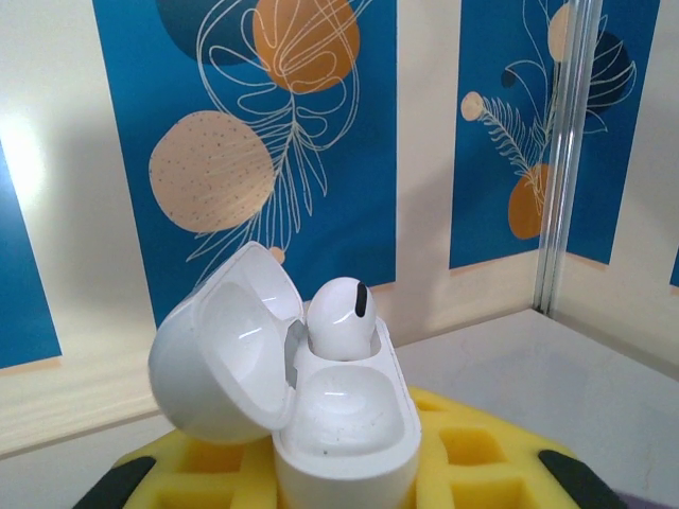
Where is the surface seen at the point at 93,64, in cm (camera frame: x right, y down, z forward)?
(-29.7, -22.7, 49.8)

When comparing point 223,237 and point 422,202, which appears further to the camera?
point 422,202

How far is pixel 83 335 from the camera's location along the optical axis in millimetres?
580

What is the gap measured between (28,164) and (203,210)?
0.211 metres

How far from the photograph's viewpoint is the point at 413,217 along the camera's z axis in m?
0.763

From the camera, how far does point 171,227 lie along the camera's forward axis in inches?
23.19

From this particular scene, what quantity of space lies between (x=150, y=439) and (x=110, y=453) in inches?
1.98

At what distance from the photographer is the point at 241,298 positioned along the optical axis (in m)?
0.070

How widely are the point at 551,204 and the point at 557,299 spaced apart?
8.81 inches

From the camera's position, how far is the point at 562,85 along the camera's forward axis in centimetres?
82.2

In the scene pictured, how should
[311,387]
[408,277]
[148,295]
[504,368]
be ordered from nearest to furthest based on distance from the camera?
[311,387] < [148,295] < [504,368] < [408,277]

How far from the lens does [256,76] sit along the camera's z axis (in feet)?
1.902

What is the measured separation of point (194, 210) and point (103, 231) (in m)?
0.121

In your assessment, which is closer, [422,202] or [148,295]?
[148,295]

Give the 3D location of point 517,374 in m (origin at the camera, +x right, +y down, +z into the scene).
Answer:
(0.302, 0.209, 0.708)

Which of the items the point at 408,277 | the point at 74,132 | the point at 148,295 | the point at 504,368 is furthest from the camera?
the point at 408,277

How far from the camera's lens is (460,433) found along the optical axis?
0.069 meters

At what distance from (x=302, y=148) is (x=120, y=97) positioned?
0.252 meters

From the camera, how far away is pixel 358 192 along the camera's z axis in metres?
0.700

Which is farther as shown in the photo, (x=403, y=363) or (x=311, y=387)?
(x=403, y=363)

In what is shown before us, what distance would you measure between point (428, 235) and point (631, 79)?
453mm

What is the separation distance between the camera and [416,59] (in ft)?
2.220

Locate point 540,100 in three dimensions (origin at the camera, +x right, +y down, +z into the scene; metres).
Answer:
(0.394, -0.300, 0.816)
